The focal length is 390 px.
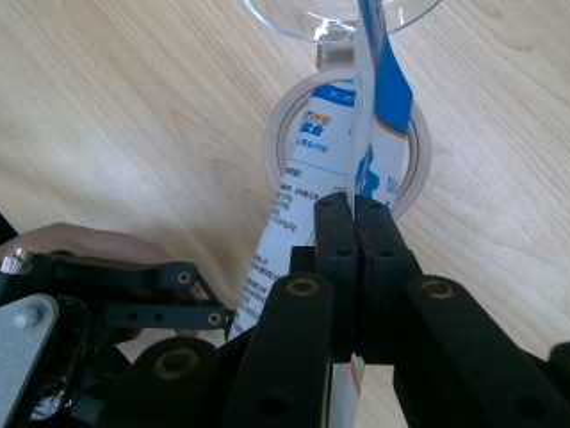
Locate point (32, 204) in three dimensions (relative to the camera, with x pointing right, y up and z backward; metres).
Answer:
(-0.178, 0.007, -0.287)

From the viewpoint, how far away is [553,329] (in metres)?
0.258

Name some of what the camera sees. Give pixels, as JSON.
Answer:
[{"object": "roll", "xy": [294, 115]}]

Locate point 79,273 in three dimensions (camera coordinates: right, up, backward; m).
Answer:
(-0.082, -0.024, -0.161)

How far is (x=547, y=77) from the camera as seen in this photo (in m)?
0.263

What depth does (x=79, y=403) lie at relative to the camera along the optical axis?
0.163 meters

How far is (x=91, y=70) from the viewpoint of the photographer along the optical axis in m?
0.287

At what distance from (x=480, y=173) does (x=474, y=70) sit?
75 millimetres

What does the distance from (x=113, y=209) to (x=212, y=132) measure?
0.292 ft

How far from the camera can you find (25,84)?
0.290 meters

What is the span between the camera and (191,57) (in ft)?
0.926

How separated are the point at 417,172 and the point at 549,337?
0.183 meters

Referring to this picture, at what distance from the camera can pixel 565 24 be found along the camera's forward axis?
0.864 feet

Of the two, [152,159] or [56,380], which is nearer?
[56,380]

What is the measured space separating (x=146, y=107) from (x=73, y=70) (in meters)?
0.060

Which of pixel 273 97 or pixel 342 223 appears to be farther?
pixel 273 97

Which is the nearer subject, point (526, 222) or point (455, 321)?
point (455, 321)

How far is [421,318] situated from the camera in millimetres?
65
